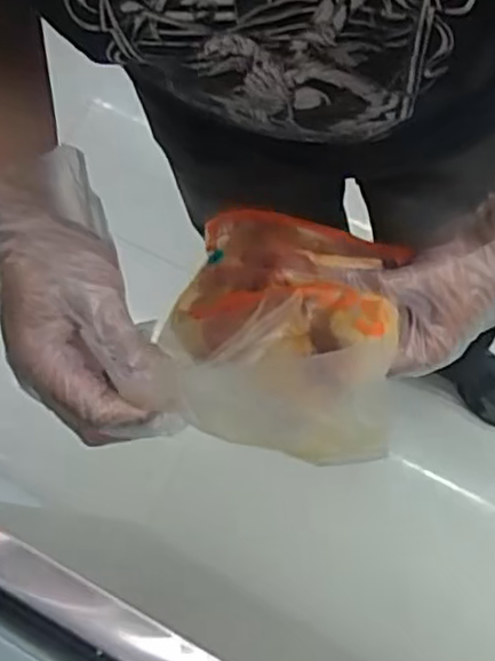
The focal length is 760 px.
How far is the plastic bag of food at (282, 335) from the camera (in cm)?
51.1
